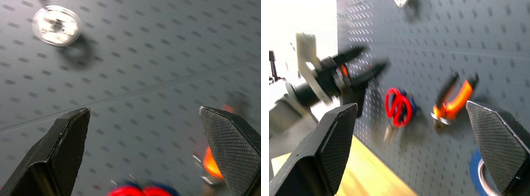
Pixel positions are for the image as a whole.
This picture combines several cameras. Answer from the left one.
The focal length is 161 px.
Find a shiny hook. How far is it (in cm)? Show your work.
Location: (57, 25)
Opposite edges: (34, 16), (79, 35)
Span in pixels = sqrt((79 - 34)^2 + (35 - 16)^2) = 49 px
Actual span ≈ 6.6 cm
Depth = focal length * actual span / span in pixels = 161 * 6.6 / 49 = 21.7 cm
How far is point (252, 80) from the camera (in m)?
0.24
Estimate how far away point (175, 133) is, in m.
0.23
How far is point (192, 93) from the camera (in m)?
0.23
